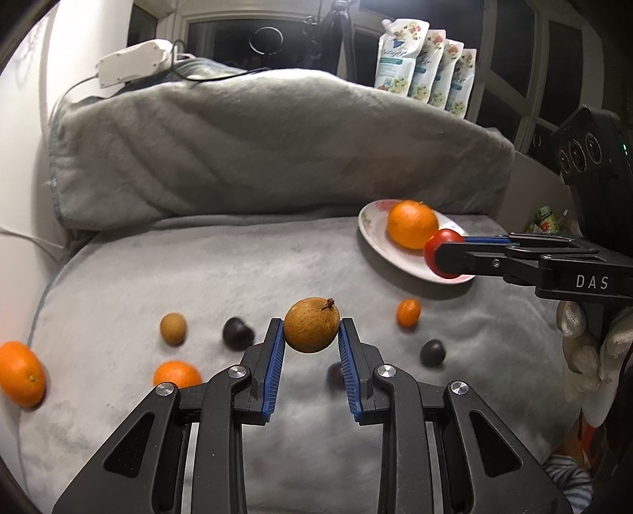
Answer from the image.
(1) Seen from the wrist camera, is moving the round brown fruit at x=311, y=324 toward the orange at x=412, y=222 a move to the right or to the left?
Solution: Right
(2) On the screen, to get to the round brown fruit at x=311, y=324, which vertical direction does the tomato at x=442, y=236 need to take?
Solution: Down
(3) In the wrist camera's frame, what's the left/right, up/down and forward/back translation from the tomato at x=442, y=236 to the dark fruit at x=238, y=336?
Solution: Left: 14.2cm / down: 7.5cm / forward: 4.0cm
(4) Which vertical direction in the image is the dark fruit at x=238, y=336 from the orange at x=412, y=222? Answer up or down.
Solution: Down
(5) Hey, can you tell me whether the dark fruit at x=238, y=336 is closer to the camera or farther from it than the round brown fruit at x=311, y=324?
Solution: Farther
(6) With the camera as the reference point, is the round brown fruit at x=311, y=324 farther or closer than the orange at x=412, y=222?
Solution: Closer
